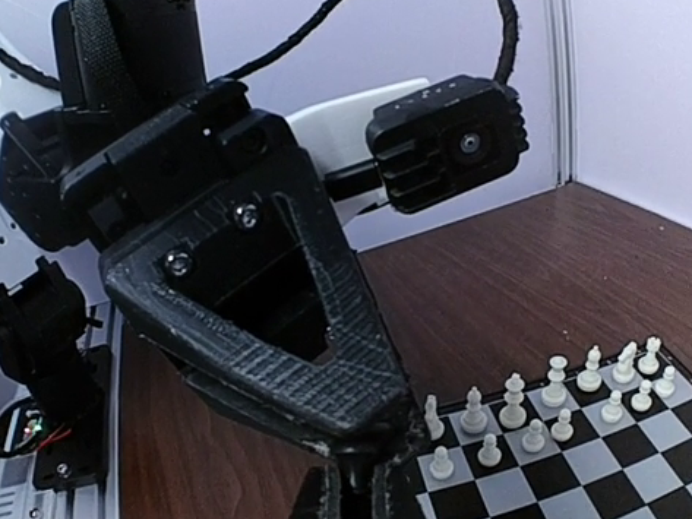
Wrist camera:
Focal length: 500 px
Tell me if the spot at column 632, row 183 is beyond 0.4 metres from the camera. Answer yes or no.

yes

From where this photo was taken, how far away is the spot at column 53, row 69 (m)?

about 0.473 metres

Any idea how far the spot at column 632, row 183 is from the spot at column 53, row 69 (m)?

about 0.803 metres

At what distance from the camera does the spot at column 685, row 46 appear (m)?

about 0.493 metres

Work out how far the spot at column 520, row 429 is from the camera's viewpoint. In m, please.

about 0.325 metres

